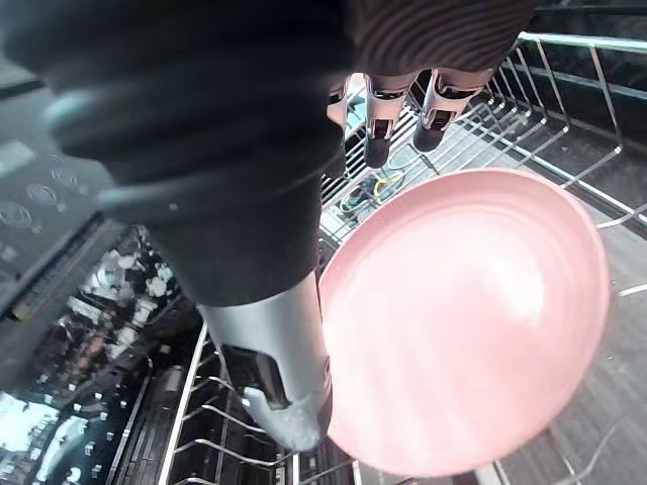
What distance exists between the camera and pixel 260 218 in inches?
2.27

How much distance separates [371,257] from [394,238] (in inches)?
1.01

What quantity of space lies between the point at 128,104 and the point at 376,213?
23.2cm

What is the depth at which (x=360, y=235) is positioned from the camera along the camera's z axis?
26.9 centimetres

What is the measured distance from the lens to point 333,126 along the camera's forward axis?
0.061 m

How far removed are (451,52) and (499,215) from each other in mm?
156

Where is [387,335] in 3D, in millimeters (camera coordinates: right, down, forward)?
(52, 60, 223)

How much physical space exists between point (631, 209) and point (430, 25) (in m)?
0.236

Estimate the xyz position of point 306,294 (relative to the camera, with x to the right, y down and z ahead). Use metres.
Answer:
(-0.002, 0.009, 0.070)

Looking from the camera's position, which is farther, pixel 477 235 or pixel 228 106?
pixel 477 235

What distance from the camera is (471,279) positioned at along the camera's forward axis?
0.662ft

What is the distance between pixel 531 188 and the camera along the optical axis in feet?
0.593

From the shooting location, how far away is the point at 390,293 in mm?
246

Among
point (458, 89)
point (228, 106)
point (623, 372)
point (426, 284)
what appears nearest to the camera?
point (228, 106)

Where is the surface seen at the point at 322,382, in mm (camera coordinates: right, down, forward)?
(2, 34, 79)

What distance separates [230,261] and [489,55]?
8.3 centimetres

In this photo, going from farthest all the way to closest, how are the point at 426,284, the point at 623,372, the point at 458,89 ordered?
the point at 426,284 → the point at 623,372 → the point at 458,89

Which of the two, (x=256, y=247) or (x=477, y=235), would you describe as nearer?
(x=256, y=247)

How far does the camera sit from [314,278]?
72mm

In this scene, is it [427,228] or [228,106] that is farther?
[427,228]

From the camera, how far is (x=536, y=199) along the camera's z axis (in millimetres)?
178

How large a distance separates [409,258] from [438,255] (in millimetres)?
24

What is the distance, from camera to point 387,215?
0.853 feet
